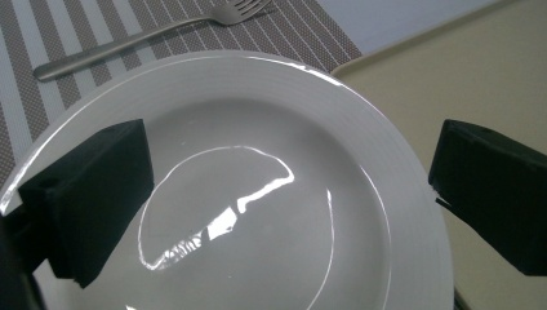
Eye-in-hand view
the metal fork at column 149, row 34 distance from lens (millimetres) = 209
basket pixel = Not in frame
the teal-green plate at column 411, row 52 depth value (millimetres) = Not found
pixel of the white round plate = column 271, row 194
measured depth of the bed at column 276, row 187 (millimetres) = Bed not visible
